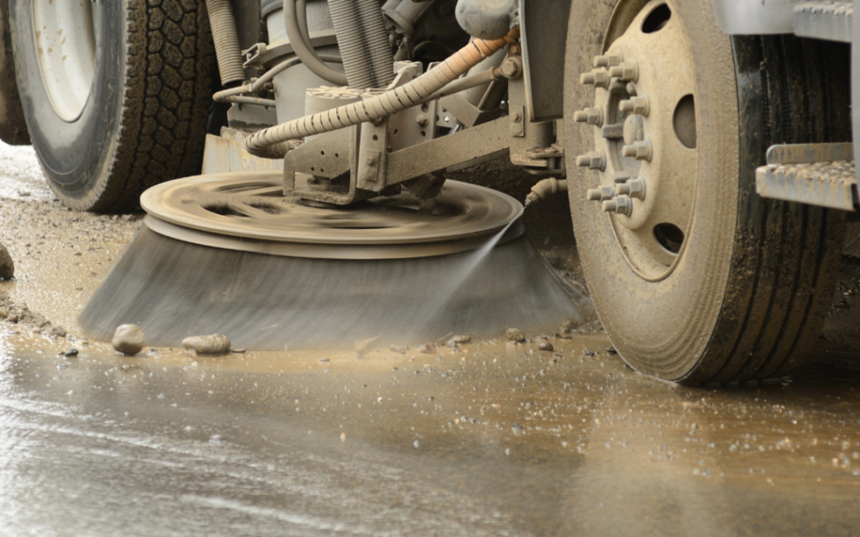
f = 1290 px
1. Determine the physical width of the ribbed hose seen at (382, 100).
Approximately 5cm
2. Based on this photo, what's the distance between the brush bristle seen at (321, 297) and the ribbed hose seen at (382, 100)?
Approximately 47cm
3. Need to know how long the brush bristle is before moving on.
Approximately 102cm
